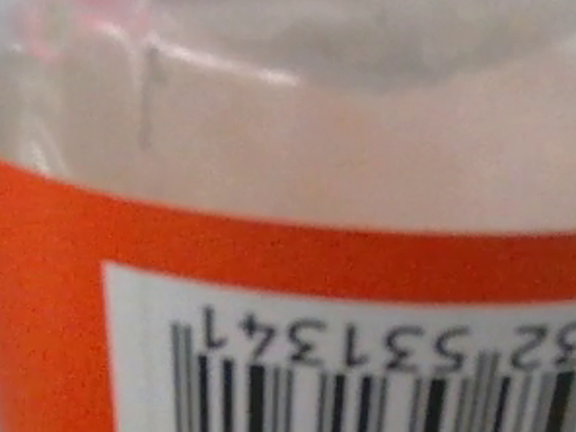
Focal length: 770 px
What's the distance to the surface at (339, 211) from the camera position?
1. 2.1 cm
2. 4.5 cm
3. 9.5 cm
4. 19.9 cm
2. 4.5 cm
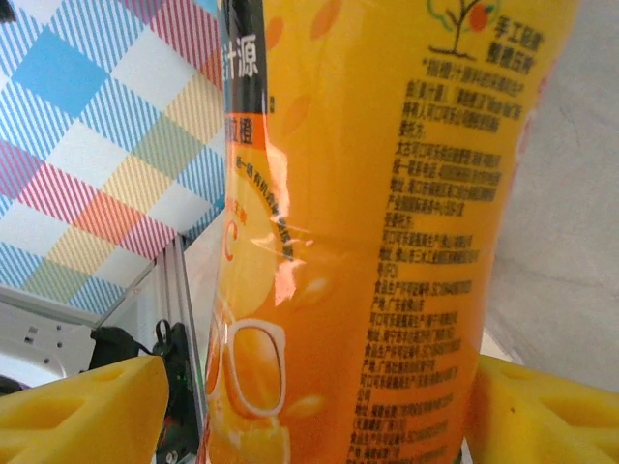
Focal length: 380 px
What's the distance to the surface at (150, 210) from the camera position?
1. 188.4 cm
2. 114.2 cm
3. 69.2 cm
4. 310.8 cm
3. 69.2 cm
